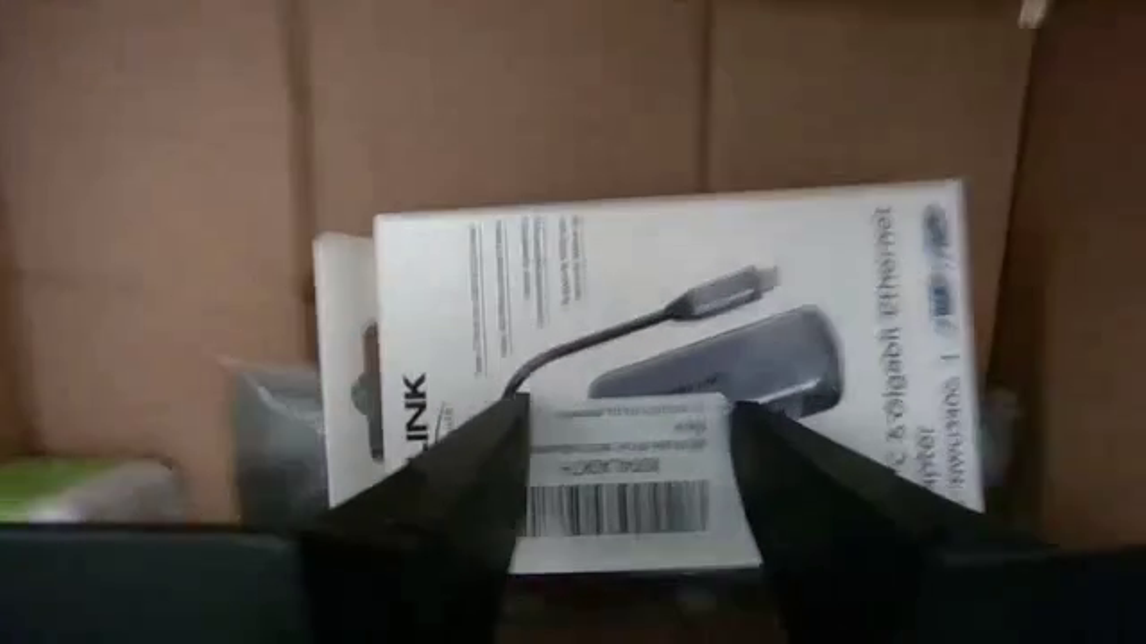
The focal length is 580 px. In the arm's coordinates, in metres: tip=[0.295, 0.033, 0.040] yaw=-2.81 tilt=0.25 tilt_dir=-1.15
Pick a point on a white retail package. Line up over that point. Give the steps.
White retail package: at (718, 322)
Spot straight below the gripper: (630, 424)
Error right in the image: about 0.018 m
Error up in the image: about 0.020 m
Image right, in the arm's axes = (cos(yaw), sin(yaw)) = (cos(-2.81), sin(-2.81)) = (-0.946, -0.326)
Image up, in the arm's axes = (-sin(yaw), cos(yaw)) = (0.326, -0.946)
Move = error right * image right + error up * image up = 0.018 * (-0.946, -0.326) + 0.020 * (0.326, -0.946) = (-0.011, -0.025) m
Goal = tip + move = (0.295, 0.033) + (-0.011, -0.025) = (0.284, 0.008) m
Distance to move = sqrt((-0.011)^2 + (-0.025)^2) = 0.027 m
Lined up before the move (within 0.02 m)? 0.027 >= 0.02, so no
